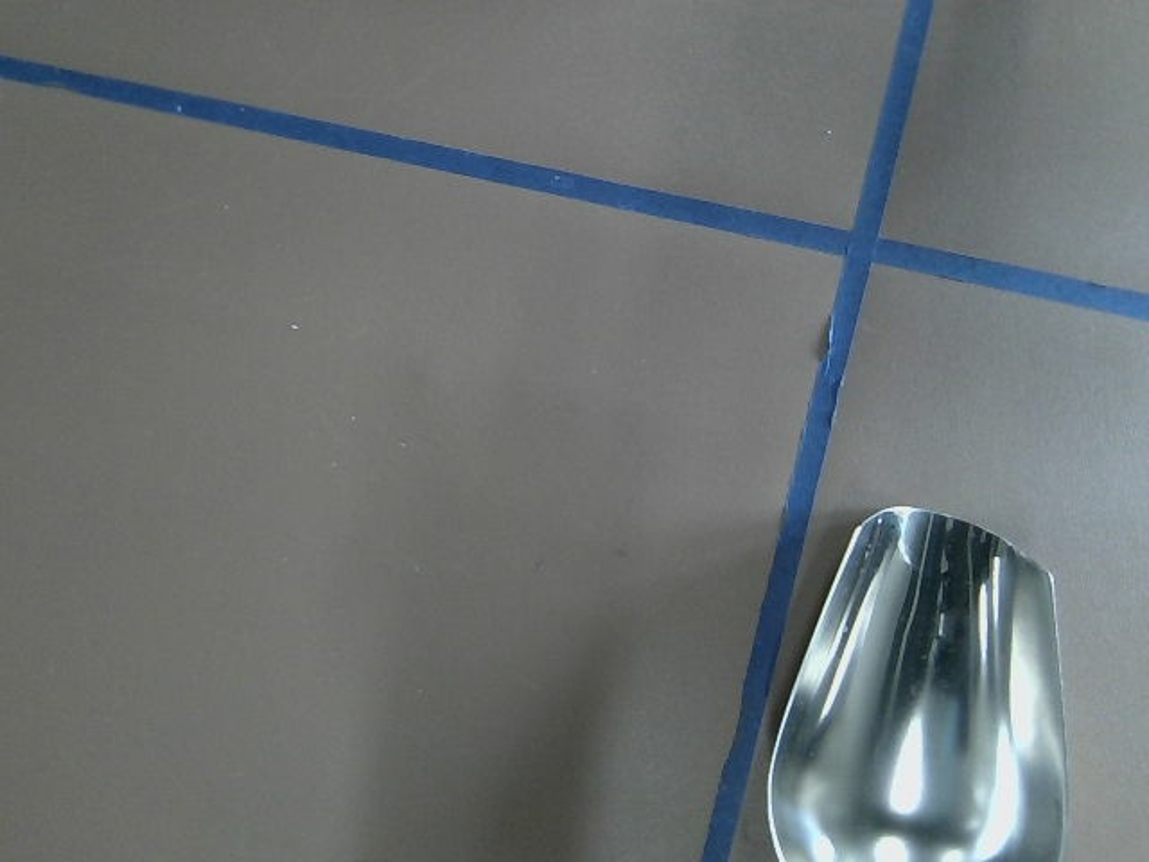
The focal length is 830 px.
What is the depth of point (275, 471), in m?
0.339
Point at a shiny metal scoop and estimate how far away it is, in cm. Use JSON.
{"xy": [920, 749], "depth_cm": 29.9}
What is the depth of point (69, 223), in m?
0.352
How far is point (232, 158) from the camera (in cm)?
34.7
